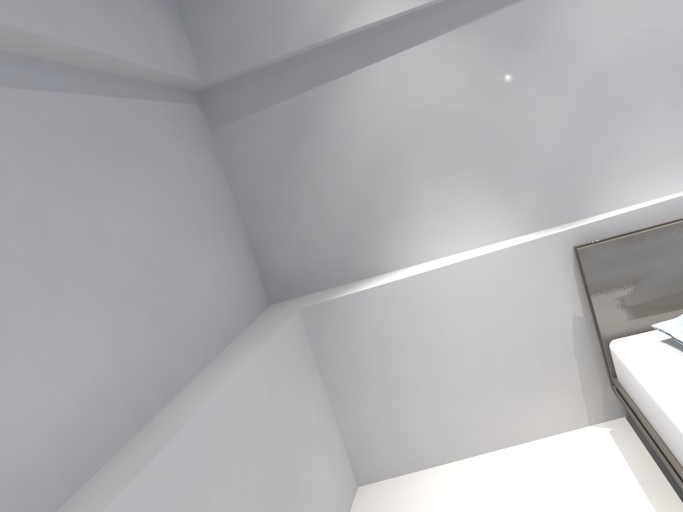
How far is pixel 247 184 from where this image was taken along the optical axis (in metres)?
2.89

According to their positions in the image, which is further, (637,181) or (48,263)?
(637,181)

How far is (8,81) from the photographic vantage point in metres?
1.56

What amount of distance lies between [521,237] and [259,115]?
1.35 meters

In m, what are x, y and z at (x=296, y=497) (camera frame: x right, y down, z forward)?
(-0.16, 0.87, 2.14)

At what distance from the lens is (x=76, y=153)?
5.77ft

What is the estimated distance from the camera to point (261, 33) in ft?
8.66

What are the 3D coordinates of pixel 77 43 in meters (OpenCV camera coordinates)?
(-0.77, -0.62, 1.72)

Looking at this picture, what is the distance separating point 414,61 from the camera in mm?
2655

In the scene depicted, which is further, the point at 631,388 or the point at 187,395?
the point at 631,388

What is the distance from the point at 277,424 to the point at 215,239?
85 centimetres

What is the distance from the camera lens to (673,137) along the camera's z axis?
8.35 feet

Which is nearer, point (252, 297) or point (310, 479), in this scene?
point (310, 479)

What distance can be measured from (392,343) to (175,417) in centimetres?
120

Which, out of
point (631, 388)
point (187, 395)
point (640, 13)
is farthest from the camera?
point (640, 13)

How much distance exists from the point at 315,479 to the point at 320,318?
0.69 metres

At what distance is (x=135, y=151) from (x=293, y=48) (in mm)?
929

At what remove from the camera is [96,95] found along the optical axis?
6.41ft

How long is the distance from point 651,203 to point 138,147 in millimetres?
2116

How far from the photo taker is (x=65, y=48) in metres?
1.70

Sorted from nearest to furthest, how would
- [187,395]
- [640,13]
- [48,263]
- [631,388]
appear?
[48,263] < [187,395] < [631,388] < [640,13]

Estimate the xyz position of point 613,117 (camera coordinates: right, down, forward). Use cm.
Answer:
(118, -60, 257)

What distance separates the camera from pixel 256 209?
2902 millimetres
